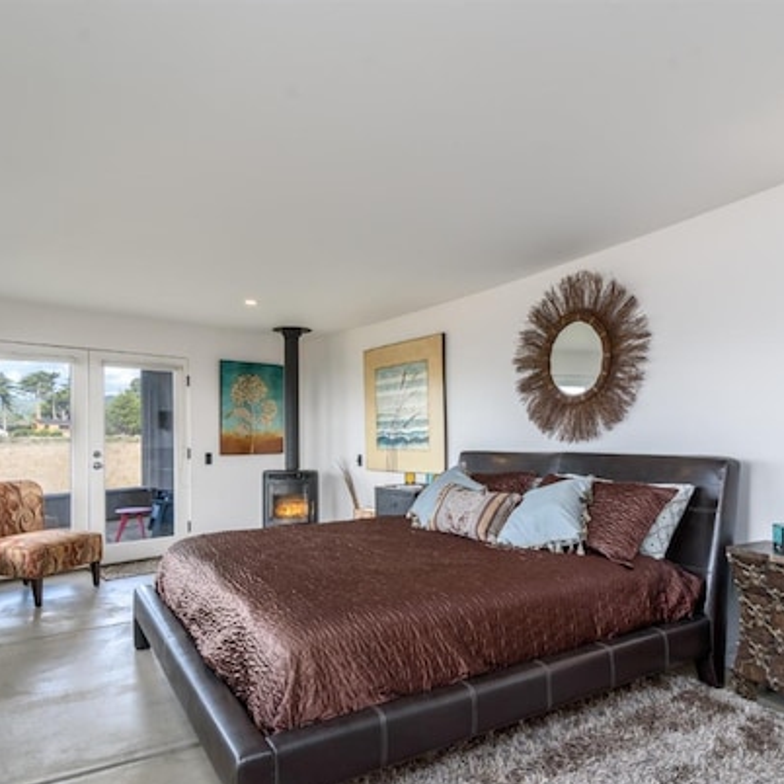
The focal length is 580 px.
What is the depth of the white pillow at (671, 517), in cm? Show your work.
Opposite edges: (675, 483), (659, 560)
Physical size ≈ 39.2 cm
Apparent size = sqrt((675 - 659)^2 + (560 - 483)^2) = 79 px
Distance = focal length * physical size / apparent size = 580 * 39.2 / 79 = 287.8 cm
